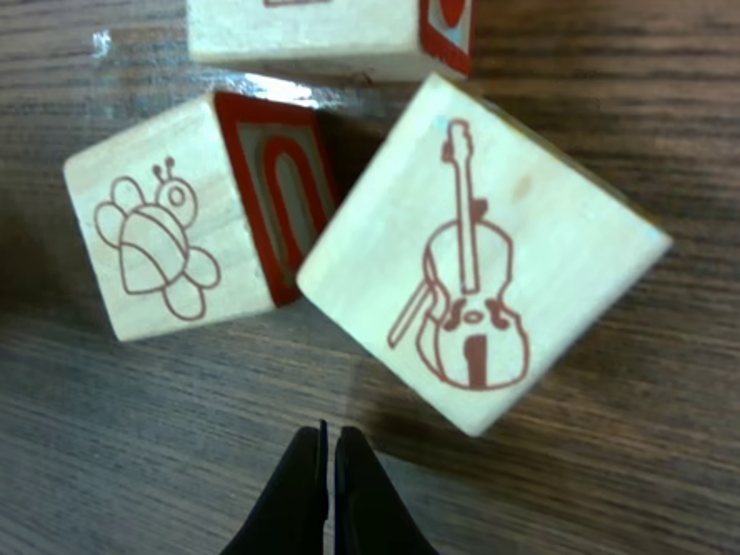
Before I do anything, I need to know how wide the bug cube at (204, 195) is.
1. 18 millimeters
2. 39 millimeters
2
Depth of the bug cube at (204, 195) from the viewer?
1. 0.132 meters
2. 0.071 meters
2
